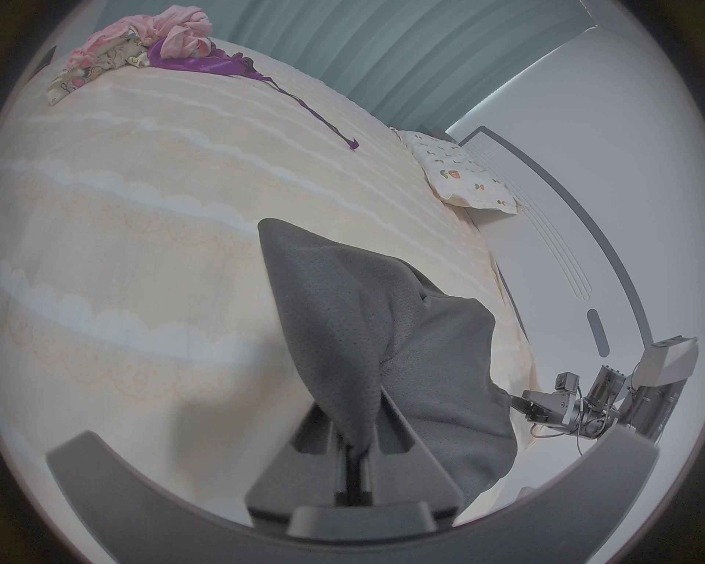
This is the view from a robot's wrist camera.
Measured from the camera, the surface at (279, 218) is 13.0 centimeters away.
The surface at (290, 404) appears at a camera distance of 8.1 centimeters.
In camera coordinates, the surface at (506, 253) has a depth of 62.6 centimeters.
